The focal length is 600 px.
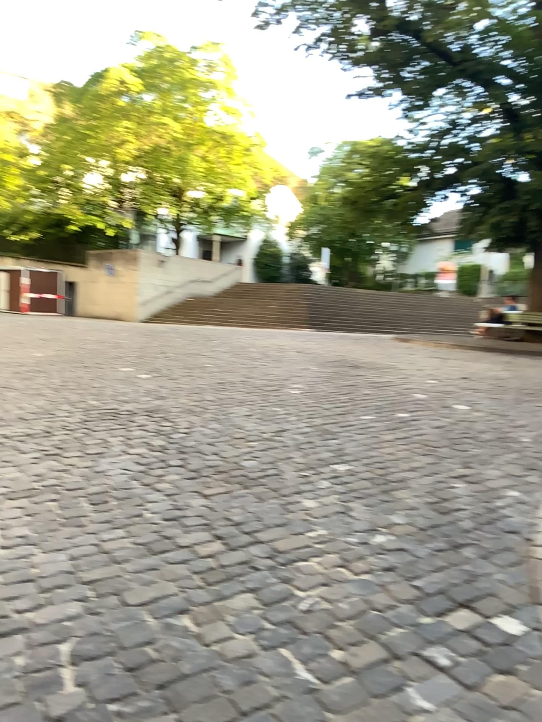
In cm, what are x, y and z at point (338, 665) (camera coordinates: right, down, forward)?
(25, 114, 219)

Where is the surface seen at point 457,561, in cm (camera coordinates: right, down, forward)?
(96, 107, 307)

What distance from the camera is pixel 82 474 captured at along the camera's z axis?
398 centimetres

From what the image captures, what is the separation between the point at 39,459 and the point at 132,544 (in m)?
1.51

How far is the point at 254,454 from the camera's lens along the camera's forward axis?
4629mm

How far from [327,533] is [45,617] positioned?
154 centimetres

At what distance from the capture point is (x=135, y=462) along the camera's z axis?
14.0ft

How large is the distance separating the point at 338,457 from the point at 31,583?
260 centimetres

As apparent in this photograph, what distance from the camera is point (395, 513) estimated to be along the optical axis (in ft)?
11.9

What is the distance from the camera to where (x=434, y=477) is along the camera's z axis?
4281 millimetres

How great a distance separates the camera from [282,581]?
2.77m

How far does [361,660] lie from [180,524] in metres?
1.37

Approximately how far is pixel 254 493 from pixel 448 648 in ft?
5.59

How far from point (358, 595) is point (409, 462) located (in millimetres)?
2011

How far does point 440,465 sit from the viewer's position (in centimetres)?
453

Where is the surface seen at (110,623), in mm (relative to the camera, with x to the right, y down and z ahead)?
(-623, 1053, 2334)

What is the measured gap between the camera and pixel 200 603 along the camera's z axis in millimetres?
2525

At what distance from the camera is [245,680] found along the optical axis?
207cm
